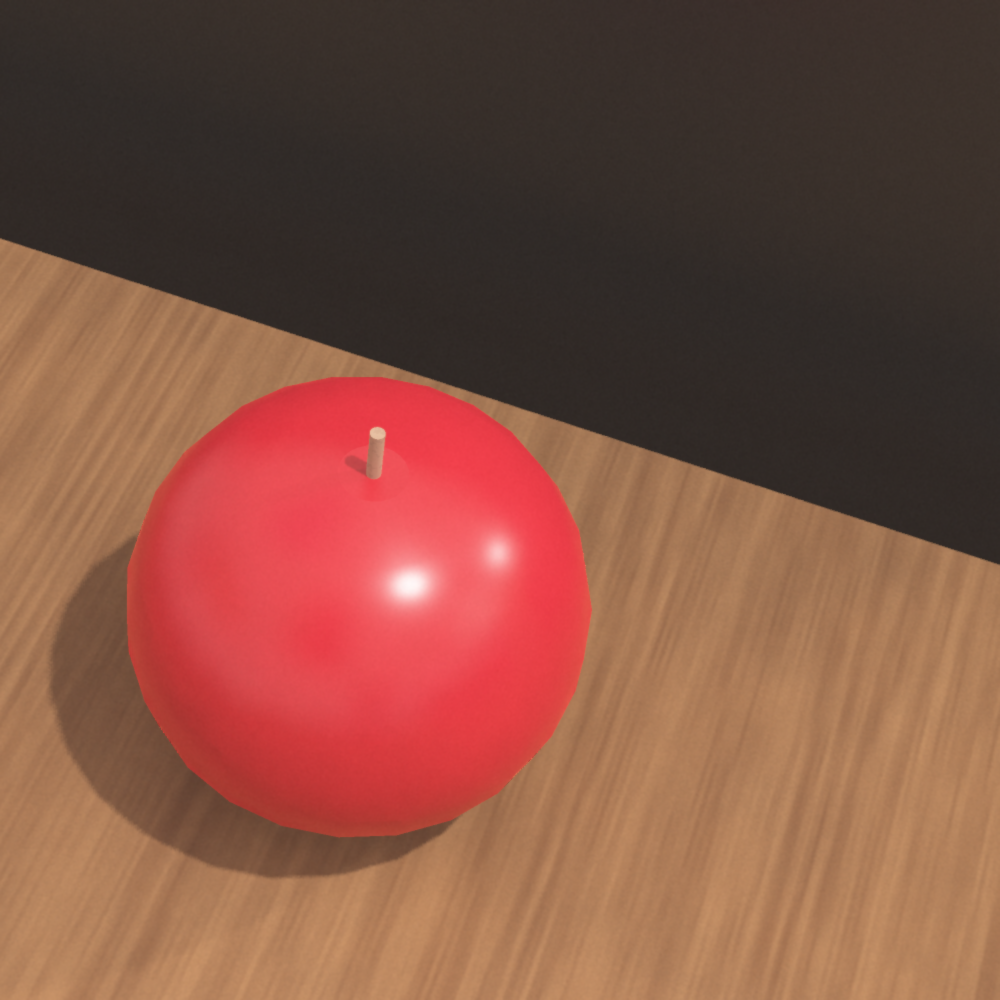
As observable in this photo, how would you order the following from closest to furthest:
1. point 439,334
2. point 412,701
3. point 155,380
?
point 412,701 → point 155,380 → point 439,334

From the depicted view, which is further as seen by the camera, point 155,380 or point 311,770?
point 155,380

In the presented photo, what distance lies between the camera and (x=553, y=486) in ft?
1.223

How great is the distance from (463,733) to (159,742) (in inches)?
3.07

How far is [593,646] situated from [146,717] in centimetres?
8.8

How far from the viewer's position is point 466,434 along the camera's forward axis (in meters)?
0.361

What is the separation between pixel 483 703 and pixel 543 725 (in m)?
0.019

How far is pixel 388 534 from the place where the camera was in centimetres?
34.2

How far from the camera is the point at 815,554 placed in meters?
0.444

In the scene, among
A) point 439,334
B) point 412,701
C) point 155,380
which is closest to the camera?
point 412,701

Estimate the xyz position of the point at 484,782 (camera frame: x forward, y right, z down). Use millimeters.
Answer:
(360, -3, 47)

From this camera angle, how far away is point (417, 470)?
35.0 cm

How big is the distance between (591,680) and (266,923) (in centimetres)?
8.1

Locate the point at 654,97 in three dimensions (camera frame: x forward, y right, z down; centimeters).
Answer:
(43.5, 3.1, -8.2)

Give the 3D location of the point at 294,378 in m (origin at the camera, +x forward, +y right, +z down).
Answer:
(0.457, -0.044, -0.026)

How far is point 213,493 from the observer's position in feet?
1.151

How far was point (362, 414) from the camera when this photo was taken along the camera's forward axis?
358mm

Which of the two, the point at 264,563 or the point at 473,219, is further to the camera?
the point at 473,219

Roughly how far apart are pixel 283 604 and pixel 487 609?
0.107ft

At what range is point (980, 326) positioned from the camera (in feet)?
1.484

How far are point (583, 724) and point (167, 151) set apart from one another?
173 millimetres

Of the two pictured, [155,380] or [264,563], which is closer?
[264,563]

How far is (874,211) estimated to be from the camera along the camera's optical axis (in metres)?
0.439
